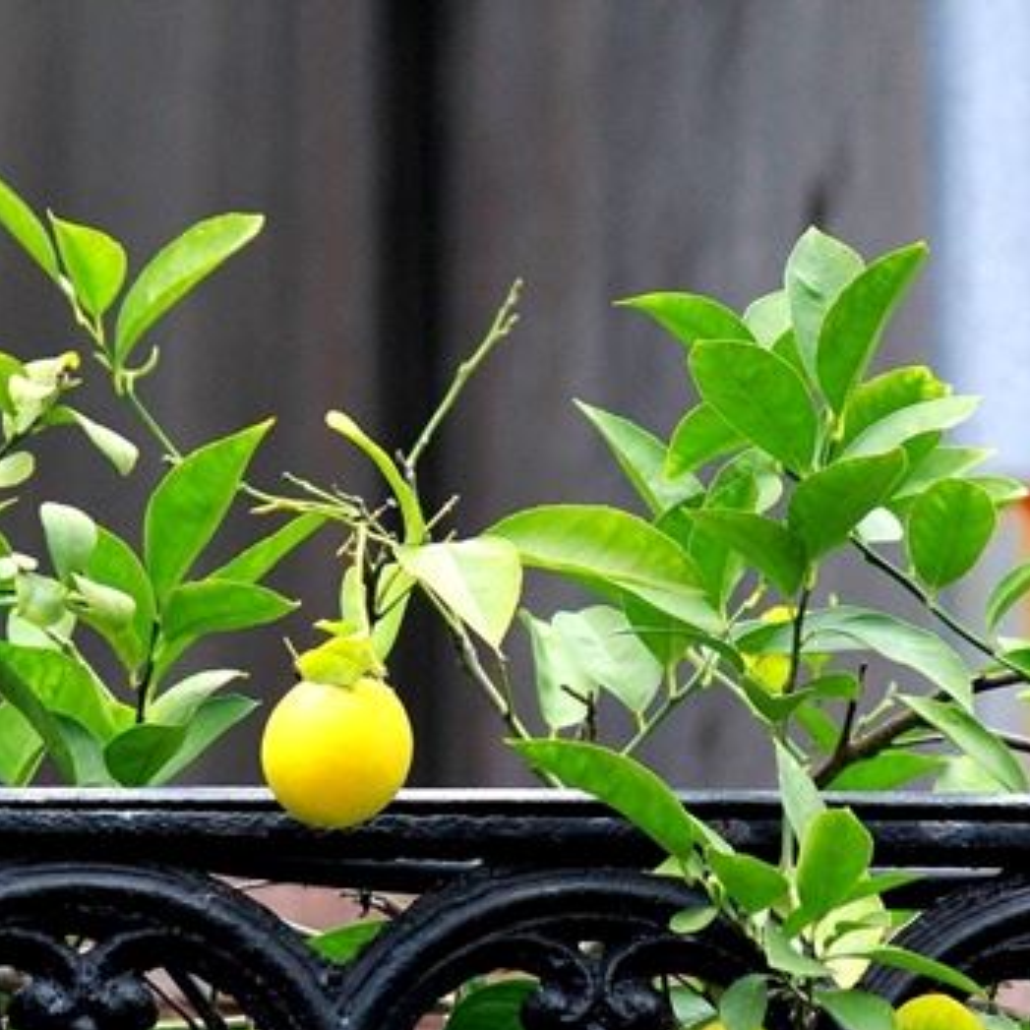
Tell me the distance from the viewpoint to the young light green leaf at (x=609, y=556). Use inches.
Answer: 95.6 inches
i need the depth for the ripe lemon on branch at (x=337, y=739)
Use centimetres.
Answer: 234.0 centimetres
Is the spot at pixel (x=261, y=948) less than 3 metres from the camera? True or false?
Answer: true
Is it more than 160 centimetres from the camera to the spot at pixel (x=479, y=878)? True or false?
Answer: true
